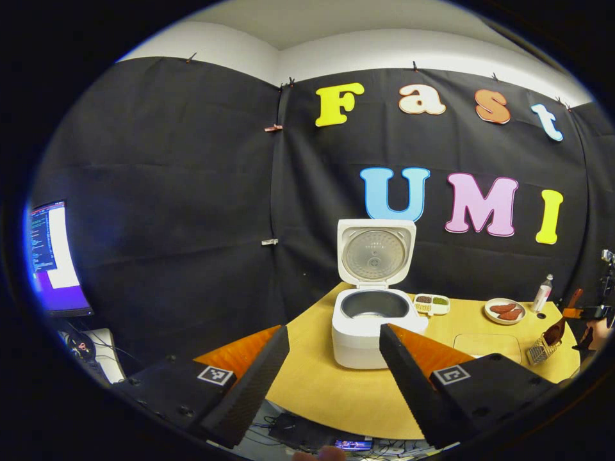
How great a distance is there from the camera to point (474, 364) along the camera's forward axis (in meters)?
0.051

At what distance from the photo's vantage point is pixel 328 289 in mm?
1150

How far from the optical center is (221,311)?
895 mm

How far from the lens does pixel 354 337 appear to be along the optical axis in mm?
383

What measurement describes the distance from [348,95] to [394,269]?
3.380ft

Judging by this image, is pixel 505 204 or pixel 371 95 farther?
pixel 371 95

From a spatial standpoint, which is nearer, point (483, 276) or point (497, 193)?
point (497, 193)

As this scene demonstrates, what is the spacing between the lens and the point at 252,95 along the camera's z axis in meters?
0.920

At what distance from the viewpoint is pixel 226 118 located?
0.835m

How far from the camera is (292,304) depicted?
123.1 cm

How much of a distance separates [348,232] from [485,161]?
2.413 ft

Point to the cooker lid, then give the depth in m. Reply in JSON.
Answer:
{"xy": [375, 251], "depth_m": 0.614}

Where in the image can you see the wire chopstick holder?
[539, 351]

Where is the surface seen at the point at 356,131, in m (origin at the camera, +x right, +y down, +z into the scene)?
(0.234, -0.573, 0.908)

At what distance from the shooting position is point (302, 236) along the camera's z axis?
1.162 m

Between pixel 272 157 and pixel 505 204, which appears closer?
pixel 505 204

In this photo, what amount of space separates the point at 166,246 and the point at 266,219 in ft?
1.892

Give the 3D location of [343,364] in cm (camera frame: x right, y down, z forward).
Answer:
(8.2, 40.4, 42.8)

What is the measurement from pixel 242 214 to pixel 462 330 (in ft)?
3.672

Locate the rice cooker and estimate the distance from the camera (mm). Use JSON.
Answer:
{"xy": [367, 326], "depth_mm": 402}
